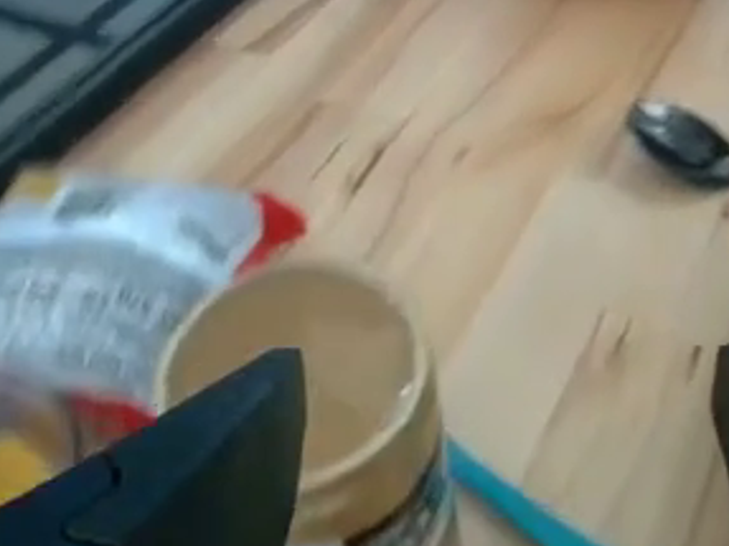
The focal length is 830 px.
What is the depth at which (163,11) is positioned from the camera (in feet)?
1.532

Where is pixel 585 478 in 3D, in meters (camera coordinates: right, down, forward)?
(0.072, 0.067, 0.263)

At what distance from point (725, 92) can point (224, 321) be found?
0.958ft

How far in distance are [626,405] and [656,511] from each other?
39 millimetres

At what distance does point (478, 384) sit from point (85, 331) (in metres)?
0.135

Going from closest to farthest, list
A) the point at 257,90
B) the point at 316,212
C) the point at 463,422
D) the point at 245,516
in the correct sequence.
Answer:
the point at 245,516 → the point at 463,422 → the point at 316,212 → the point at 257,90

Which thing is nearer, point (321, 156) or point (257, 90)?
point (321, 156)

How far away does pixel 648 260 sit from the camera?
1.040 feet

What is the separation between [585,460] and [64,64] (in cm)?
213.2

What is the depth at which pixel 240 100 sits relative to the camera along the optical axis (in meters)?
0.429

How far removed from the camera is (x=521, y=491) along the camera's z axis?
264 millimetres

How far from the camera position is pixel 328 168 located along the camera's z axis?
15.07 inches

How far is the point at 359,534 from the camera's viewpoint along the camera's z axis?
177 mm

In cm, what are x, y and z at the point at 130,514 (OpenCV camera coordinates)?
(-1.8, 1.8, 6.5)

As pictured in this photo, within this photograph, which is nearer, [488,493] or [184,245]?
[488,493]

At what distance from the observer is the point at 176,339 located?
184 mm

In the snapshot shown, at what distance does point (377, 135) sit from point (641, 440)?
194mm

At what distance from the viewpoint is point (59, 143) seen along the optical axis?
416 millimetres

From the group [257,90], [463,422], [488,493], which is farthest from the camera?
[257,90]

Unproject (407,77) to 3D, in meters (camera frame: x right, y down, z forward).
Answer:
(0.023, -0.101, 0.421)

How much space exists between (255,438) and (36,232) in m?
0.261

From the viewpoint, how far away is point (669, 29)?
416 millimetres

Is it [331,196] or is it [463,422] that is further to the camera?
[331,196]
